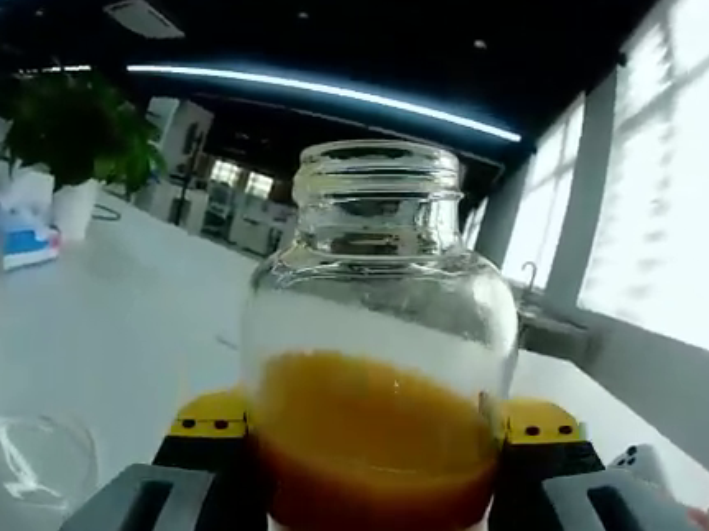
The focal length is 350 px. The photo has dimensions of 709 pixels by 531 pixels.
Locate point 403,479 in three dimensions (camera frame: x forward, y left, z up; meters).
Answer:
(0.064, -0.009, -0.046)

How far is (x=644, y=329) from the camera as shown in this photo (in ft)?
3.474

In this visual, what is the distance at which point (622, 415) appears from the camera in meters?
0.482

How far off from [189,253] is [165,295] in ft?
1.144

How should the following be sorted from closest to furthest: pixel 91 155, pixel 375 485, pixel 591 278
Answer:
1. pixel 375 485
2. pixel 91 155
3. pixel 591 278

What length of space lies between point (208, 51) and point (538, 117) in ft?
13.790

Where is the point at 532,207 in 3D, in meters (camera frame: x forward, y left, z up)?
(3.284, -1.856, 0.573)

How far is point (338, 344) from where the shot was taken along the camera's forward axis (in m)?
0.066

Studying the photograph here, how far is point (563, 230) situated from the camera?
7.594ft

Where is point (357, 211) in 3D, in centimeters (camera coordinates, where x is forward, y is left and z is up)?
(7.2, -0.1, 1.1)

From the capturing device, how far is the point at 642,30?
1.249m

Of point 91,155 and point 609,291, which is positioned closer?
point 91,155

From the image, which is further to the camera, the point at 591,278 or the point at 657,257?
the point at 591,278

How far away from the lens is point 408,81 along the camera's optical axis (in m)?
3.436

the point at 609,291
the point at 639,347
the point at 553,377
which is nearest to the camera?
the point at 553,377

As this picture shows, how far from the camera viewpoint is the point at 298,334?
69mm

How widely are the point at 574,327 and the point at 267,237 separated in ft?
12.463

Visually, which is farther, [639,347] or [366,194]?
[639,347]

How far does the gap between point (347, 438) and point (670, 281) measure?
1515 millimetres

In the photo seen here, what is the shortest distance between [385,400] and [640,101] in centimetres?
228.3

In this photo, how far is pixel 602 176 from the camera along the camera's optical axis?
70.35 inches

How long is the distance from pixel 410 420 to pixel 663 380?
1.385m

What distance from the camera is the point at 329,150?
0.240 feet
